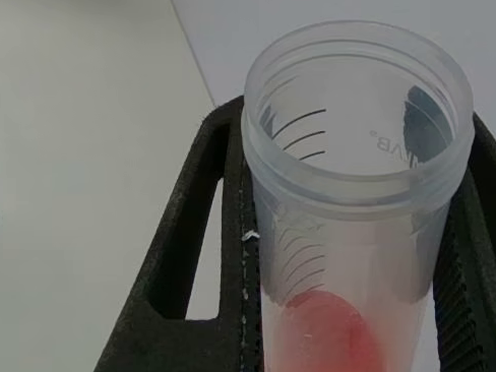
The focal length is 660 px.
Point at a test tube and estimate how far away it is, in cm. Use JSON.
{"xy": [358, 103], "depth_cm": 12.3}
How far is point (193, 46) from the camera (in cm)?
48.1
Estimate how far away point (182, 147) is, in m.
0.434
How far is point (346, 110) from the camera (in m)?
0.125
